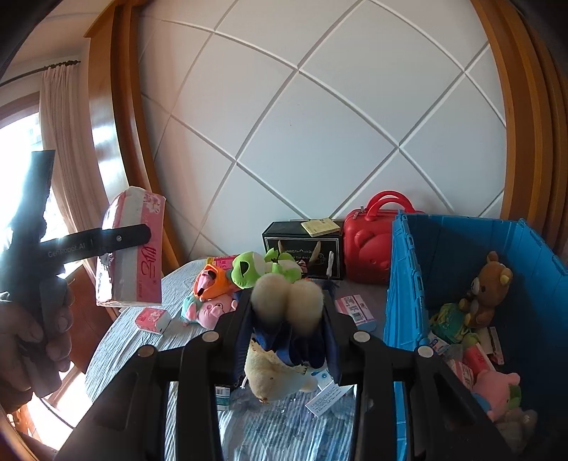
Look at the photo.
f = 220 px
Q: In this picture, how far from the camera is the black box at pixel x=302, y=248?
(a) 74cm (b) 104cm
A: (a) 74cm
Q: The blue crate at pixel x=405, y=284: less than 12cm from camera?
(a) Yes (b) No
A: (b) No
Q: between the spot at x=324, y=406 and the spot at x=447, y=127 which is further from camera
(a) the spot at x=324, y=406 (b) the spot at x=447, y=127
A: (b) the spot at x=447, y=127
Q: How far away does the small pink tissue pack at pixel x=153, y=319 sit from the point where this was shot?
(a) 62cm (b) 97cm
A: (a) 62cm
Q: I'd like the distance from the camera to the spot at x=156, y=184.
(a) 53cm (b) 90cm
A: (b) 90cm
